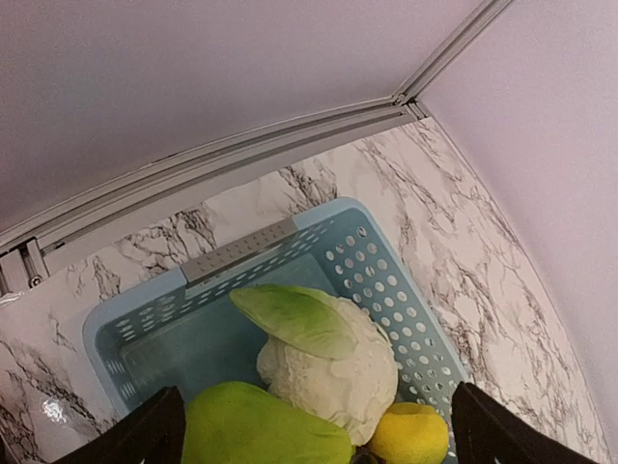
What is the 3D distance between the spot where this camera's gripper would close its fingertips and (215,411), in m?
0.09

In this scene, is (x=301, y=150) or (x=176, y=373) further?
(x=301, y=150)

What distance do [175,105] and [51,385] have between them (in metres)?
0.26

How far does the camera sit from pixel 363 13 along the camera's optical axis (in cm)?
29.6

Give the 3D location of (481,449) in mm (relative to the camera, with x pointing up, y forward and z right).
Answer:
(-62, 73, 49)

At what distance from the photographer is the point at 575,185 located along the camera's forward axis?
43.4 cm

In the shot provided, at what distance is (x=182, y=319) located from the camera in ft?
0.75

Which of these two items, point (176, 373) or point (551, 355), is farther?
point (551, 355)

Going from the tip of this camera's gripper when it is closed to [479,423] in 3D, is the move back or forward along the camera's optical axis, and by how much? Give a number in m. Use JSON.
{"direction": "back", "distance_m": 0.020}

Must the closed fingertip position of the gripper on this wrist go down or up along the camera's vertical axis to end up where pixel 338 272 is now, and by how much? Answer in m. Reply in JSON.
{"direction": "up", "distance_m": 0.023}

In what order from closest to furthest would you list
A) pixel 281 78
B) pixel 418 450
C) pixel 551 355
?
pixel 418 450, pixel 281 78, pixel 551 355

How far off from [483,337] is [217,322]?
335mm

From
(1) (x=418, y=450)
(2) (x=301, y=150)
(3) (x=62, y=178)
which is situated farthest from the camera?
(2) (x=301, y=150)

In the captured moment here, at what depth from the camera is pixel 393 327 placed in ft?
0.87

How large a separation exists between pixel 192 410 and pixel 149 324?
67 mm

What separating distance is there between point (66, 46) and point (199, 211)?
174 mm

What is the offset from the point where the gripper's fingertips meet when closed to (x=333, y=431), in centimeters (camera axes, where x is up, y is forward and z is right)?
(-4.9, 5.9, 0.9)

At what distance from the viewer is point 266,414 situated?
149 millimetres

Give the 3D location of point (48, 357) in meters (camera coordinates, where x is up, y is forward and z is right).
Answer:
(-0.085, 0.170, -0.191)

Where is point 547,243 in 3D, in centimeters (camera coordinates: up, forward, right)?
(-0.8, 51.2, 44.0)

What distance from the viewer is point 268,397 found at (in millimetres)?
157

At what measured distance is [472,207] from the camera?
1.590 feet

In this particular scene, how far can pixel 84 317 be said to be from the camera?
0.639 feet

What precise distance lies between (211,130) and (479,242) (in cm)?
40.5

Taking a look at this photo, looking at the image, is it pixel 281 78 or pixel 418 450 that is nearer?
pixel 418 450

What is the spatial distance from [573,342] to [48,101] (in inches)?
34.97

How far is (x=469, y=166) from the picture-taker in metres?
0.56
